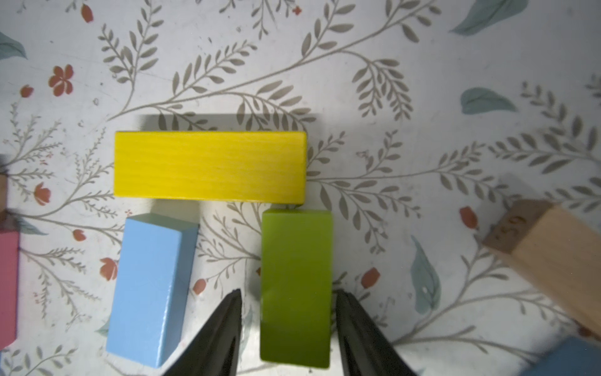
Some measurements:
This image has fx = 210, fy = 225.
Question: From this camera angle, which side of the blue block at x=159, y=239 should you avoid searching to find the green block at x=297, y=231: right or left?
Answer: left

Question: If the green block at x=297, y=231 and the blue block at x=159, y=239 traded places in a tray, with the blue block at x=159, y=239 moving to where the green block at x=297, y=231 is, which way in the image would the blue block at x=159, y=239 move, left or right?
Answer: right

Question: If you slide a card upward over the picture from the bottom, which of the blue block at x=159, y=239 or the yellow block at x=224, y=166 disappears later?
Answer: the yellow block

Question: In top-left-origin pixel coordinates, is the y of the green block at x=297, y=231 minus the y of the yellow block at x=224, y=166 negative or positive?
Answer: positive

